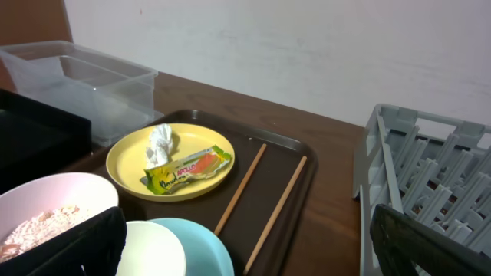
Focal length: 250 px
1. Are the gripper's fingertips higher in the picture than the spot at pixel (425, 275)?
yes
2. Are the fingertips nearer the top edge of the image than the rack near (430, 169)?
no
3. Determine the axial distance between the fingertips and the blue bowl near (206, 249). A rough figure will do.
8 cm
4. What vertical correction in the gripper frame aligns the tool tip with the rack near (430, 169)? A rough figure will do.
down: 9 cm
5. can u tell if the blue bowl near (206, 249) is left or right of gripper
left
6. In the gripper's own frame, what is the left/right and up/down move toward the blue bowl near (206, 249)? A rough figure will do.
left: 3 cm and down: 11 cm
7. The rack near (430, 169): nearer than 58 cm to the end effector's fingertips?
yes
